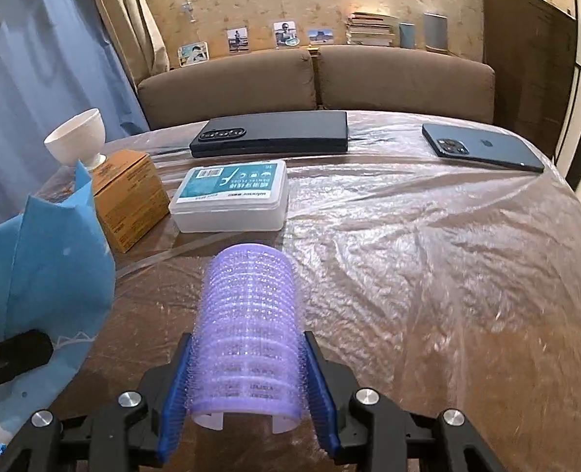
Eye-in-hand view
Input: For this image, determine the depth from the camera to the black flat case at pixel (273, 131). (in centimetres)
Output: Roughly 28.2 centimetres
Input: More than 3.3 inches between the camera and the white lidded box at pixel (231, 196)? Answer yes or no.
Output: Yes
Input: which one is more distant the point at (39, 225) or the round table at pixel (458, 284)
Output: The round table at pixel (458, 284)
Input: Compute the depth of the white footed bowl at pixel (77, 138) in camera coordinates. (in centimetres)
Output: Roughly 28.3 centimetres
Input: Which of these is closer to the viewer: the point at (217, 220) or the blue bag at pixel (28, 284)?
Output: The blue bag at pixel (28, 284)
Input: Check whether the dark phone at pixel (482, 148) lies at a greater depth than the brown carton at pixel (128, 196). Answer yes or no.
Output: Yes
